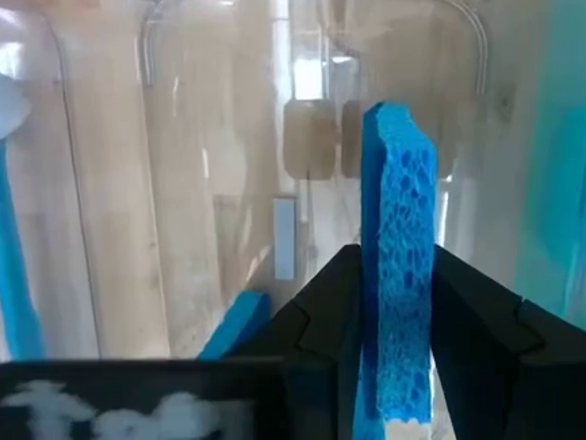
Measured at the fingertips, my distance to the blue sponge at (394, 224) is 2.9cm.
